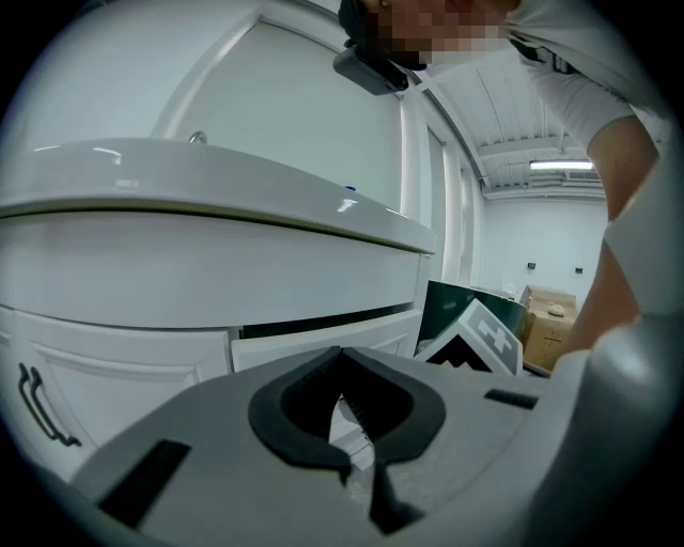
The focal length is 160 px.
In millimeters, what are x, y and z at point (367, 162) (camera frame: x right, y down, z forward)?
(200, -780, 1025)

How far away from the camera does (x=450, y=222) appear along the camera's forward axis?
6.128ft

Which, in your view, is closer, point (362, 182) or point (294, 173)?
point (294, 173)

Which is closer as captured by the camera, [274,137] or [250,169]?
[250,169]

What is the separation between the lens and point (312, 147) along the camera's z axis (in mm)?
780

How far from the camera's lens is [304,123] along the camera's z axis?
0.72 meters

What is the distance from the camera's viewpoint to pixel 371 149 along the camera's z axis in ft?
3.39

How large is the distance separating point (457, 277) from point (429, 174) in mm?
1337

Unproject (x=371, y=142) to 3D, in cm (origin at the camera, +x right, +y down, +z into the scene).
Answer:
(24.5, -98.2, 102.7)

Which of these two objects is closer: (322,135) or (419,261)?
(419,261)

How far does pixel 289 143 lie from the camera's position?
0.70 metres

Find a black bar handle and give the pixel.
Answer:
(37, 400)

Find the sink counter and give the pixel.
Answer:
(214, 187)

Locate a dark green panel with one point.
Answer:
(453, 305)

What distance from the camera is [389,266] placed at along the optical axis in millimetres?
241

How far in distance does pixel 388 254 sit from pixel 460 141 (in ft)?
10.56

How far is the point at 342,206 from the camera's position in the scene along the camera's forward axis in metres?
0.16

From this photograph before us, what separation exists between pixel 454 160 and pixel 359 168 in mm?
1915

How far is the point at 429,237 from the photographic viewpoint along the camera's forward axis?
28.8cm

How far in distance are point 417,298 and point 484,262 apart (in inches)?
141.37
